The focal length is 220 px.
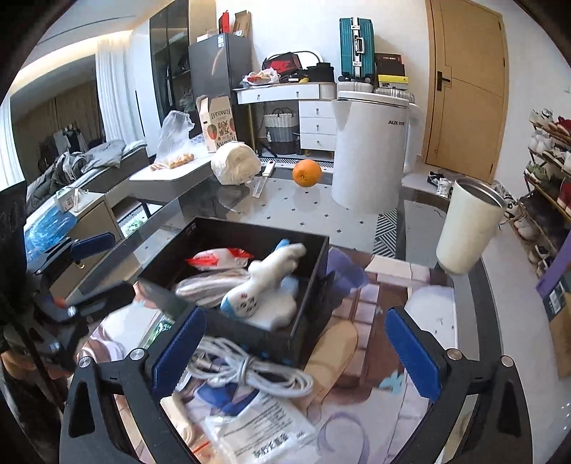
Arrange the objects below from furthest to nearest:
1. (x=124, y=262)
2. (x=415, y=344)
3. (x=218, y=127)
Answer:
(x=218, y=127) → (x=124, y=262) → (x=415, y=344)

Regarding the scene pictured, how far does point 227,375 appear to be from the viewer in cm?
16.9

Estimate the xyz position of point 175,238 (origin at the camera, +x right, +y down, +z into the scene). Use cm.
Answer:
(-14.5, -1.0, 23.6)

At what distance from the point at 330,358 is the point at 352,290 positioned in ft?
0.307

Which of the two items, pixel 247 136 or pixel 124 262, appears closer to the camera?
pixel 124 262

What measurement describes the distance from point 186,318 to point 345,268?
0.232 meters

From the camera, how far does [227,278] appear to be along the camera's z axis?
0.220 meters

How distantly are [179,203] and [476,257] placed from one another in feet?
1.997

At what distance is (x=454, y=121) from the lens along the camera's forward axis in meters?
1.515

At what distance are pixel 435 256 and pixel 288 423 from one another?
312 millimetres

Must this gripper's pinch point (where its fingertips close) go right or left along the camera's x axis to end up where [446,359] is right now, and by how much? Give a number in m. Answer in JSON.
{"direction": "right", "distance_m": 0.054}

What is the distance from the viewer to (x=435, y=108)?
1526 mm

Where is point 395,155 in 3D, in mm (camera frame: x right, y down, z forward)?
(175, -161, 333)

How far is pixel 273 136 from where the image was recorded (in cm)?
204.1

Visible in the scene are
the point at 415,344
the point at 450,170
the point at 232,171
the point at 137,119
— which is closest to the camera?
the point at 415,344

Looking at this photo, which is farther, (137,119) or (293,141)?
(137,119)

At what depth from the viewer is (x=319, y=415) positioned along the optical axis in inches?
5.97

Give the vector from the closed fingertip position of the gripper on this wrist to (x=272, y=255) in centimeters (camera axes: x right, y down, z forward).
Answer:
(-2.3, -2.9, 7.8)

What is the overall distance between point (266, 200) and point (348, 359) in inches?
13.70

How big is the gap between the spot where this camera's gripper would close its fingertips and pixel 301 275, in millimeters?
132

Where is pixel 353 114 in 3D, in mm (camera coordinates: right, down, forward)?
(93, -218, 303)

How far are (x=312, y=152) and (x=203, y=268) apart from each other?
202.4cm

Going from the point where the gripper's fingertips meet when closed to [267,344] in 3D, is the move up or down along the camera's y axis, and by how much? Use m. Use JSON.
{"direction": "down", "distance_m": 0.042}

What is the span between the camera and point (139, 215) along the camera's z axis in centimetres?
134.7

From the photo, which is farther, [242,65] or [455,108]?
[242,65]

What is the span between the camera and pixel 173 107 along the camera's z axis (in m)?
2.041

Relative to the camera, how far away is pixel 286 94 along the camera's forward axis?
63.46 inches
